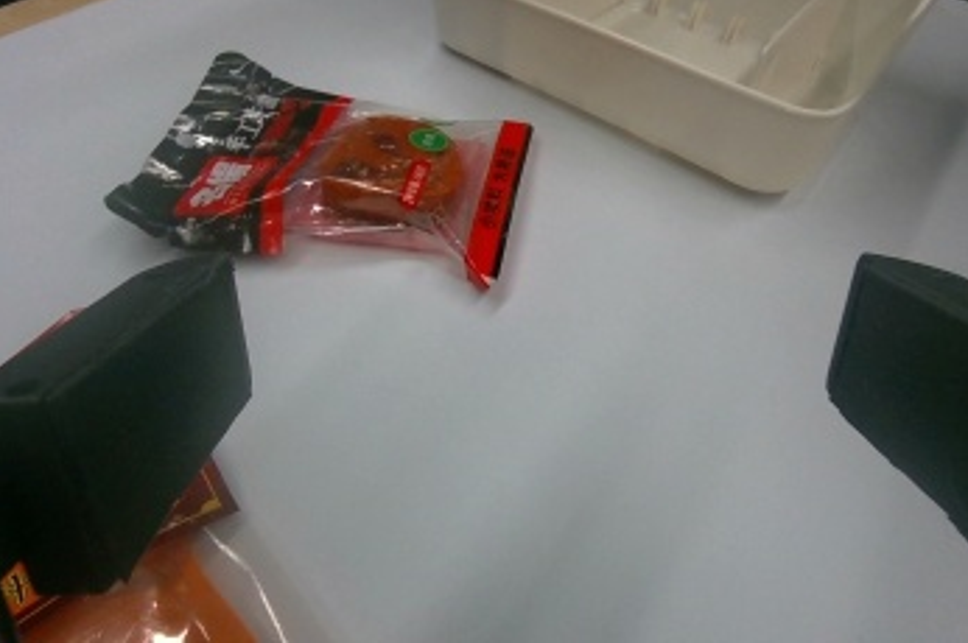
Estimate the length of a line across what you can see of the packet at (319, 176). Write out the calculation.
Physical size ≈ 15.2 cm
Opposite edges: (167, 140), (507, 221)
Size in the image = sqrt((507 - 167)^2 + (221 - 140)^2) = 350 px
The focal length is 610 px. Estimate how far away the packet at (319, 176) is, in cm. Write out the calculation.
Depth = focal length * physical size / size in the image = 610 * 15.2 / 350 = 26.5 cm
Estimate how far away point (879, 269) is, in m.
0.078
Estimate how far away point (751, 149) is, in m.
0.258
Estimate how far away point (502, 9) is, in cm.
29.2
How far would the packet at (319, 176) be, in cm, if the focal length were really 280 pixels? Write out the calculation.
Depth = focal length * physical size / size in the image = 280 * 15.2 / 350 = 12.2 cm
